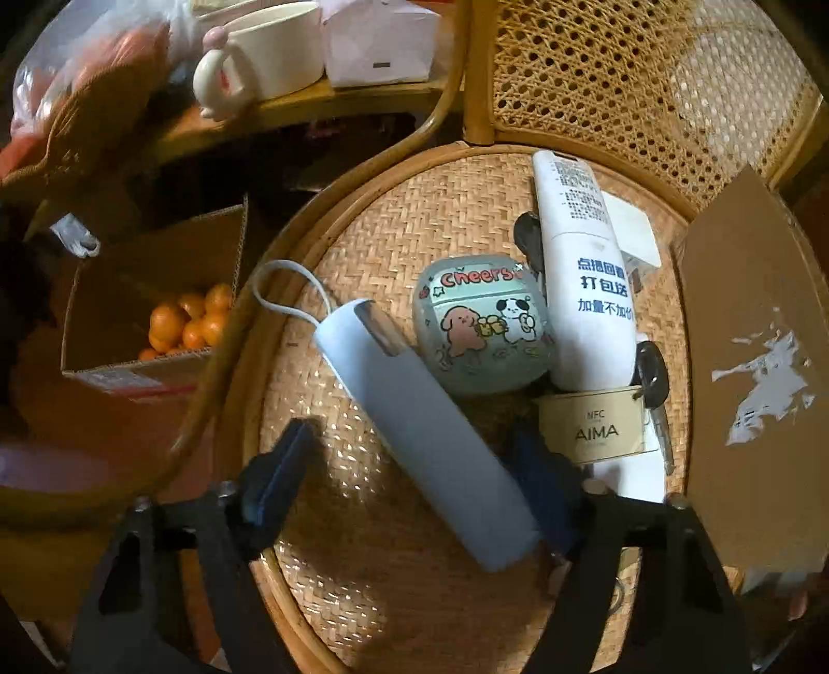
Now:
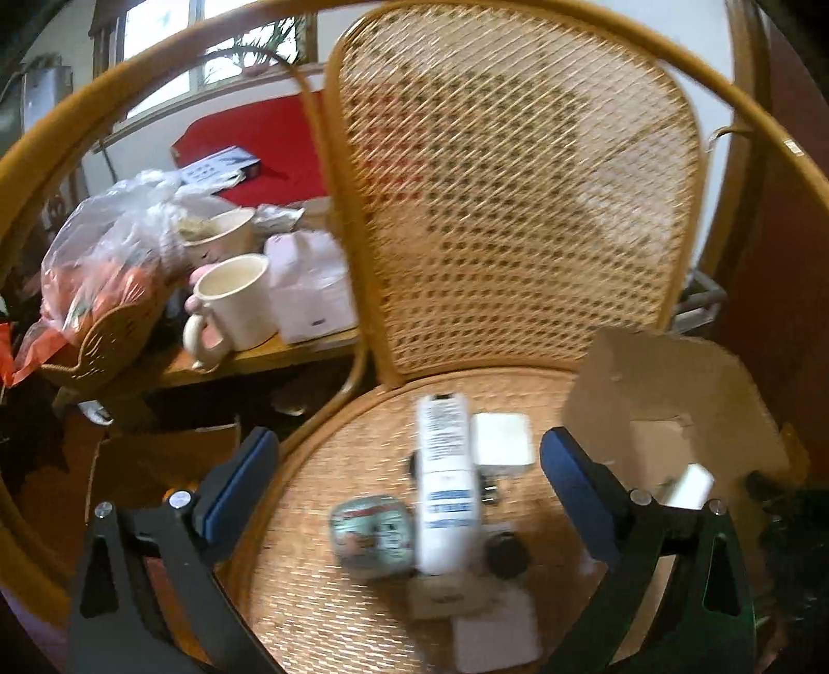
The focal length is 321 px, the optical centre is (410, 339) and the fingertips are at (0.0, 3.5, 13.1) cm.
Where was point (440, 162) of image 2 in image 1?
out of view
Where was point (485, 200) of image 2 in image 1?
out of view
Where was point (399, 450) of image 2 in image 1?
[500, 211]
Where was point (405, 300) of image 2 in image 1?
[524, 41]
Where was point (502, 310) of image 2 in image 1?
[622, 98]
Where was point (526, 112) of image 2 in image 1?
out of view
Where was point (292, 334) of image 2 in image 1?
[343, 77]
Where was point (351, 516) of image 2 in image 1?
[456, 282]
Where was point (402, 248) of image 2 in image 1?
out of view
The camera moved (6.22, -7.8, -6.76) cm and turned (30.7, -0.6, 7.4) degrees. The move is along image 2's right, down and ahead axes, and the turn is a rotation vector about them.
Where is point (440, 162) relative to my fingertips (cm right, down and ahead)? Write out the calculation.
Match in image 1: out of view, so can't triangulate
Depth by eye ≈ 23.3 cm
Right of the camera ≈ 2.5 cm
Down from the camera ≈ -14.5 cm
From the fingertips = (right, down, depth) − fingertips = (2.5, -14.5, 23.3) − (0.0, 3.5, 13.1) = (2.5, -18.0, 10.2) cm
Between the fingers? no
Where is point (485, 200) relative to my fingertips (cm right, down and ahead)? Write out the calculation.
Match in image 1: out of view, so can't triangulate
Depth by eye ≈ 24.9 cm
Right of the camera ≈ 6.4 cm
Down from the camera ≈ -11.8 cm
From the fingertips = (right, down, depth) − fingertips = (6.4, -11.8, 24.9) − (0.0, 3.5, 13.1) = (6.4, -15.3, 11.8) cm
Between the fingers? no
